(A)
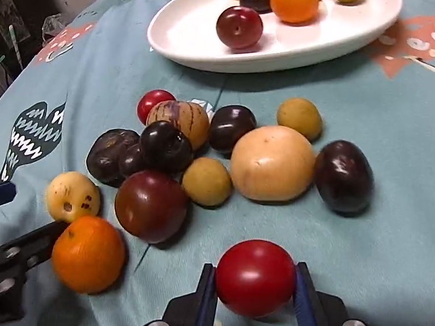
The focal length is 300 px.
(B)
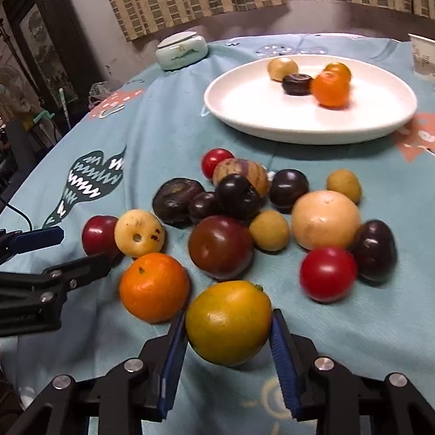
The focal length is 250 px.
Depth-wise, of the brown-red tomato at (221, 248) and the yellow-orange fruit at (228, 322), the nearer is the yellow-orange fruit.
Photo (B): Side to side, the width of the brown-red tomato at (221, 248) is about 4.1 centimetres.
